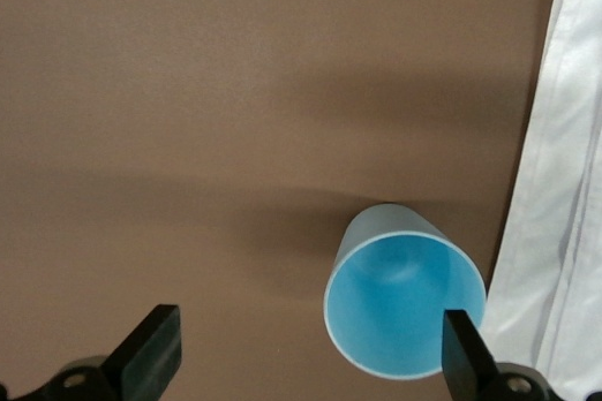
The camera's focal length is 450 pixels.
<question>From this vantage point, how far off is the small light-blue handleless cup?</question>
<answer>29.3cm</answer>
<question>The small light-blue handleless cup — left of the gripper or not? Answer yes or no.</question>
<answer>no</answer>
